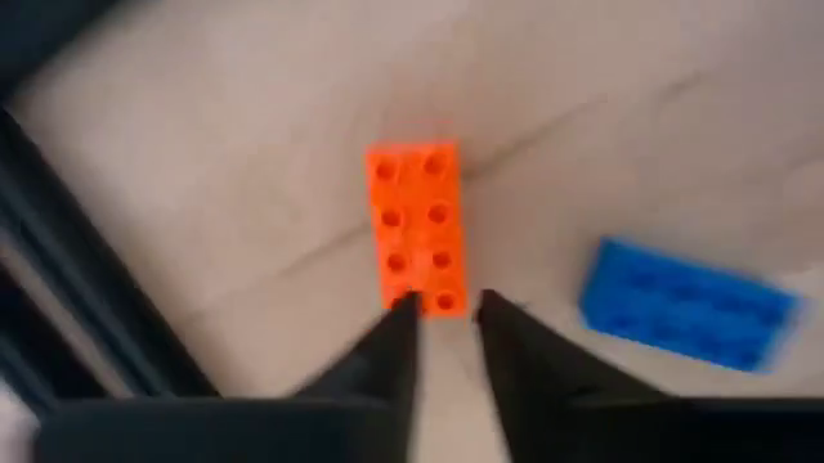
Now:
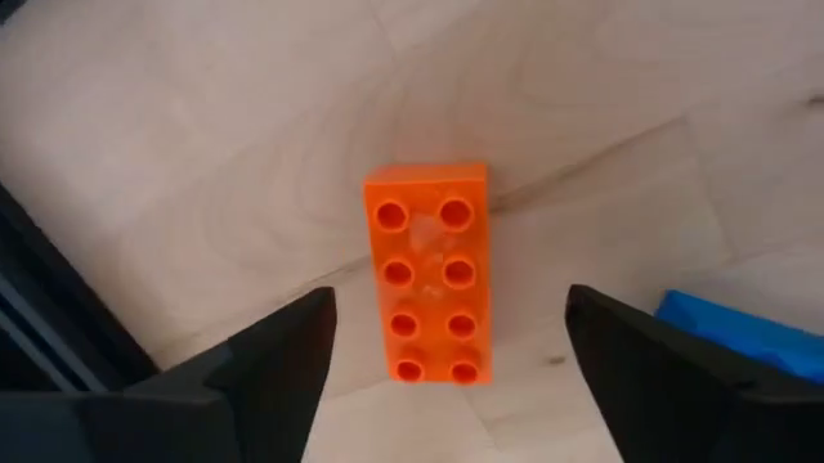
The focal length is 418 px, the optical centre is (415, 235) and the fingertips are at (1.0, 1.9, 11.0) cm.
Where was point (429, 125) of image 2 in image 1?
[412, 112]
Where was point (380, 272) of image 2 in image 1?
[377, 219]
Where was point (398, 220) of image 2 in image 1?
[391, 177]
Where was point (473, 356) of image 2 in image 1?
[452, 286]
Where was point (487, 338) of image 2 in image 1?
[461, 269]
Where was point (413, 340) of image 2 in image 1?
[404, 275]
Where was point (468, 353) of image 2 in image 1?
[447, 283]
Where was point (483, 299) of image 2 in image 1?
[458, 235]
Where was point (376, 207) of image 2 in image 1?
[374, 168]
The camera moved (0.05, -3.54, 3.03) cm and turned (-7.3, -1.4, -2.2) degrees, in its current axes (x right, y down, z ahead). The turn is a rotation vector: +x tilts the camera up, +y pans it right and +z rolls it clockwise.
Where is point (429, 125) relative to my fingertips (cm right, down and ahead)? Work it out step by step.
In image 1: (412, 112)
Lens distortion: small
With the camera's turn undone = (412, 112) rotated by (7.3, 1.4, 2.2) degrees = (428, 52)
Shift in y = 52 − 125 = -73 px
Pixels from centre = 52 − 235 = -183 px
Depth = (focal length × move down − pixels from centre × move ahead) / shift = (418 × (-3.54) − (-183) × 3.03) / (-73) = (-1479.72 − (-554.49)) / (-73) = -925.23 / (-73) = 12.7 cm
Right of the camera = (x − centre x) × depth / focal length = (429 − 415) × 12.7 / 418 = 0.4 cm
Down from the camera = (y − centre y) × depth / focal length = (125 − 235) × 12.7 / 418 = -3.3 cm
From the fingertips = (right, down, depth) − fingertips = (0.4, -3.3, 12.7) − (1.0, 1.9, 11.0) = (-0.6, -5.2, 1.7) cm
Would the fingertips close on that exact spot? no
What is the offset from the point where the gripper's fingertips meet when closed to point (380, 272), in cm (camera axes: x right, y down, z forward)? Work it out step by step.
In image 1: (377, 219)
Lens distortion: small
With the camera's turn undone = (377, 219) rotated by (7.3, 1.4, 2.2) degrees = (389, 164)
Shift in y = 164 − 272 = -108 px
Pixels from centre = 164 − 235 = -71 px
Depth = (focal length × move down − pixels from centre × move ahead) / shift = (418 × (-3.54) − (-71) × 3.03) / (-108) = (-1479.72 − (-215.13)) / (-108) = -1264.59 / (-108) = 11.7 cm
Right of the camera = (x − centre x) × depth / focal length = (380 − 415) × 11.7 / 418 = -1.0 cm
Down from the camera = (y − centre y) × depth / focal length = (272 − 235) × 11.7 / 418 = 1.0 cm
From the fingertips = (right, down, depth) − fingertips = (-1.0, 1.0, 11.7) − (1.0, 1.9, 11.0) = (-2.0, -0.9, 0.7) cm
Would the fingertips close on that exact spot? maybe
